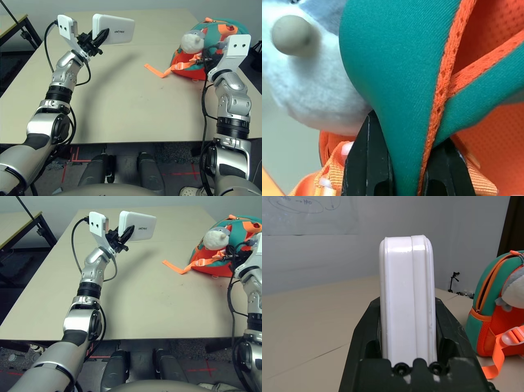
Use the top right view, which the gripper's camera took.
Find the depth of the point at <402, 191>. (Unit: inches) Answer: Estimated at 3.1 inches.
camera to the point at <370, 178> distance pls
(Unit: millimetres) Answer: 74 millimetres.
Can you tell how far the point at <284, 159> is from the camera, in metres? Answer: That's 0.316 metres.
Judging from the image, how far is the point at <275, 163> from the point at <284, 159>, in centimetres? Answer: It comes to 1.1 centimetres.
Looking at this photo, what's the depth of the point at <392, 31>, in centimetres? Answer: It's 7.2 centimetres away.
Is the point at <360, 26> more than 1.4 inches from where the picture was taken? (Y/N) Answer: Y
